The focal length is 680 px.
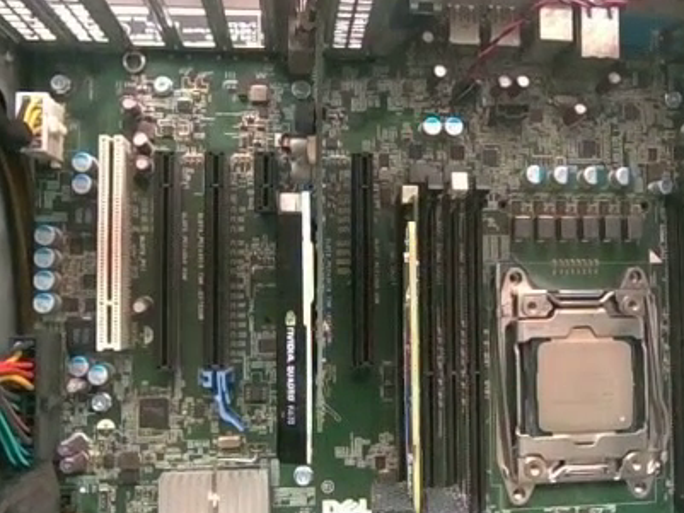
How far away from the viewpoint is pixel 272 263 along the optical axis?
0.288 meters

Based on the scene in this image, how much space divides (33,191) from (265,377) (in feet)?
0.400

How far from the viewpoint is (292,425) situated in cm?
21.8

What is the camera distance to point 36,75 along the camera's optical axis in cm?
28.7

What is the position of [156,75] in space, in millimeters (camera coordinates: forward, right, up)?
(291, -79, 77)

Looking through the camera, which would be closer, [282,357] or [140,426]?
[282,357]

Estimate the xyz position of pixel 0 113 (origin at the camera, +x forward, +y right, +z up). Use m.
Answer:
(0.236, -0.117, 0.049)

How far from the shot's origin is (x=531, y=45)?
28.2 centimetres

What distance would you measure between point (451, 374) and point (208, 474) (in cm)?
10.9

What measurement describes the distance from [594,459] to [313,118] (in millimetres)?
190

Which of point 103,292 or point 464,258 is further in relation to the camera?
point 464,258

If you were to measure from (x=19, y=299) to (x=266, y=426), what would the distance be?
11.3 centimetres

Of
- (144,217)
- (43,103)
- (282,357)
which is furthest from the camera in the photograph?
(144,217)

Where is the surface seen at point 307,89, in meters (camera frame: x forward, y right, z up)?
(0.293, -0.014, 0.072)

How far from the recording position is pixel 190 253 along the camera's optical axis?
0.941 ft

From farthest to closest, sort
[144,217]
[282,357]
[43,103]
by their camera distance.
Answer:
[144,217]
[43,103]
[282,357]

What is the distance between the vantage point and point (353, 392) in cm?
28.9

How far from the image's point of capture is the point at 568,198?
0.980 feet

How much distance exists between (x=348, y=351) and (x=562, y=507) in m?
0.117

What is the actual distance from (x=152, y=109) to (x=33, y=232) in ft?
0.231

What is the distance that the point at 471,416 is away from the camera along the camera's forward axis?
288 mm

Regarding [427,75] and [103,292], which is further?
[427,75]

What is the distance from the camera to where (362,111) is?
11.64 inches
